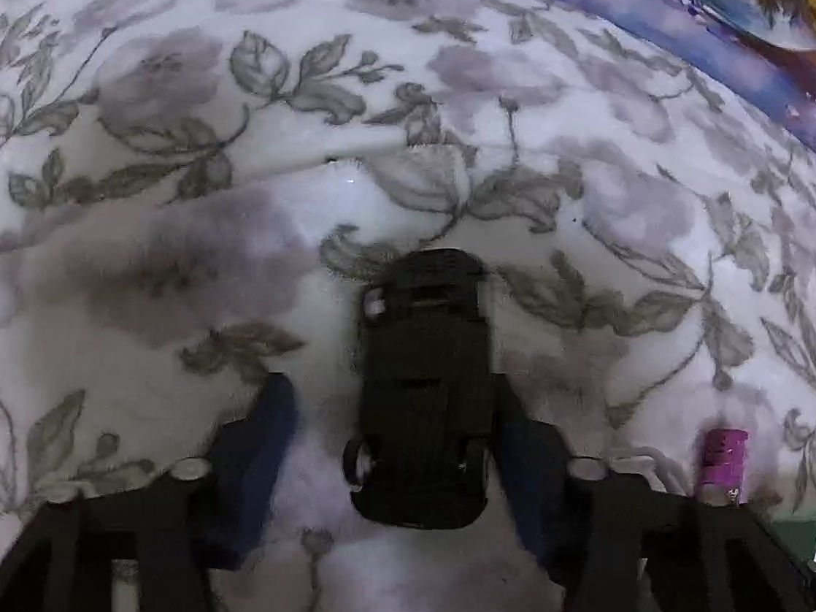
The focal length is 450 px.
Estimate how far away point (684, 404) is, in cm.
13.4
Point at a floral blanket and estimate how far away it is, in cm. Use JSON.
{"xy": [115, 177], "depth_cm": 14.6}
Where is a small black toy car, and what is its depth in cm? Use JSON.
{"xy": [415, 464], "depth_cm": 9.2}
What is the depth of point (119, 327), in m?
0.124
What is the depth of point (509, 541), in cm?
11.1
